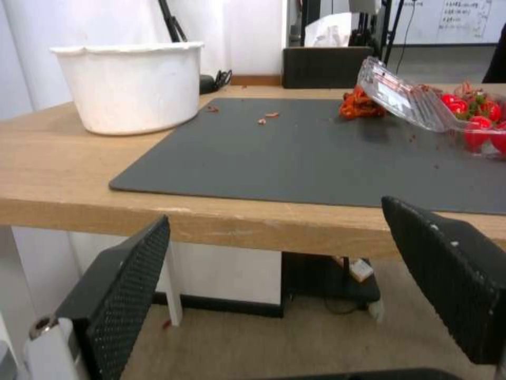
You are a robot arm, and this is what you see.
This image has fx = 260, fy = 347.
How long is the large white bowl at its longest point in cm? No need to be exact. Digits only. 20
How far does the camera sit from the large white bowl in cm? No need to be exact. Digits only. 36
